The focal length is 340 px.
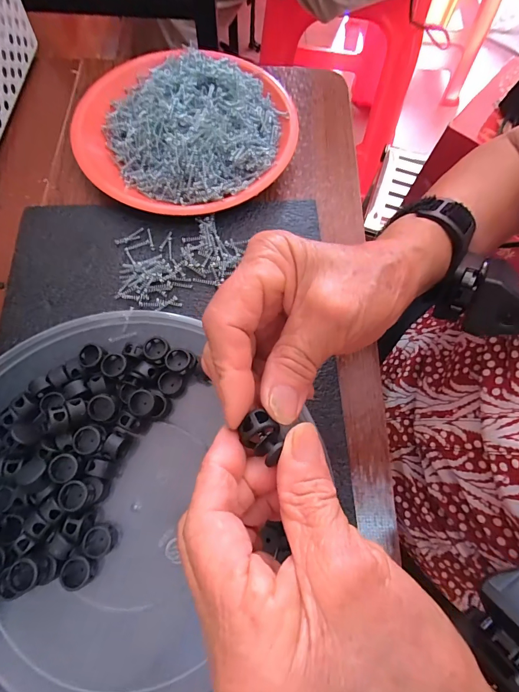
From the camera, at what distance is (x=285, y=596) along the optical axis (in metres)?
0.102

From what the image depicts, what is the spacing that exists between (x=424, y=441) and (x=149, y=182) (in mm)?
314

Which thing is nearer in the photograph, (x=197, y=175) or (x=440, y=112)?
(x=197, y=175)

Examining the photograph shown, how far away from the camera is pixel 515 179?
0.228 metres

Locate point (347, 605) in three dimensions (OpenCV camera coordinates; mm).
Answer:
(26, 77, 102)

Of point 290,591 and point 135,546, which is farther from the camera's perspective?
point 135,546

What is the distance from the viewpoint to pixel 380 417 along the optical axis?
252 millimetres

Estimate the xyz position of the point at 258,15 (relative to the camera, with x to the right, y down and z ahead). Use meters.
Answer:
(-0.004, -0.966, 0.999)

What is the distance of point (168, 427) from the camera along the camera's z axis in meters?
0.234

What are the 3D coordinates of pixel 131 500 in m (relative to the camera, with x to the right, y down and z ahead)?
(-0.082, 0.099, 0.220)

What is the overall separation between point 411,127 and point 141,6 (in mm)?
935

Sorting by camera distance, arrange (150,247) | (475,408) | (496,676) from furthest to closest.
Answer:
(150,247) > (475,408) > (496,676)

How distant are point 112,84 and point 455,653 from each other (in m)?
0.455

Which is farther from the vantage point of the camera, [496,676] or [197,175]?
[197,175]

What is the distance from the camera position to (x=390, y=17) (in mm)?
603

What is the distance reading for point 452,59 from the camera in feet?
3.112

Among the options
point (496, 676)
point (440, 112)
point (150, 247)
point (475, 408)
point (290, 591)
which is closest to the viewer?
point (290, 591)

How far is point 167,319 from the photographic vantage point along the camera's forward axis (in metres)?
0.225

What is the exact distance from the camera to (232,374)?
0.477 feet

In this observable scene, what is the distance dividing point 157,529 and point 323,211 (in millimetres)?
282

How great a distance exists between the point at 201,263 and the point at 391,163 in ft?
1.699

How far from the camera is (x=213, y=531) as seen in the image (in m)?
0.114

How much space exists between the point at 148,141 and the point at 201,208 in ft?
0.273
